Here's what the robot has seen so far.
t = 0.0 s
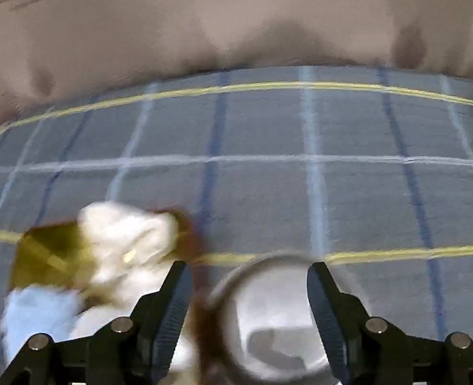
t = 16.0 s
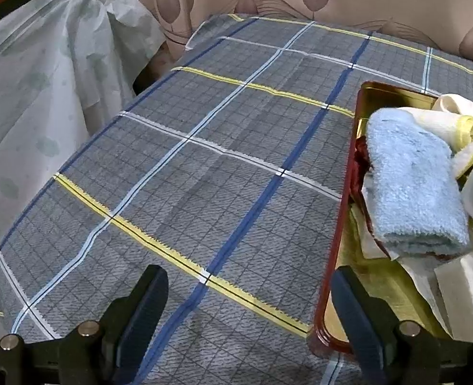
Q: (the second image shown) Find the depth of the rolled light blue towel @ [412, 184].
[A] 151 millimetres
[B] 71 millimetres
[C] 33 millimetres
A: A
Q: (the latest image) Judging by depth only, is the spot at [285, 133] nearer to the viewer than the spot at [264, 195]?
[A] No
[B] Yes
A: A
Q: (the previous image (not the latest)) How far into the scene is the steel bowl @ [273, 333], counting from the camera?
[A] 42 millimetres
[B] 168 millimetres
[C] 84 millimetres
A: B
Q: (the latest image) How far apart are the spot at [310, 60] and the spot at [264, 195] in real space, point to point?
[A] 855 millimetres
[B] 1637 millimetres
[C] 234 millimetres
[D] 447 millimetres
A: C
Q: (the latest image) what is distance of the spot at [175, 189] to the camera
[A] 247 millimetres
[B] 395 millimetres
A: A
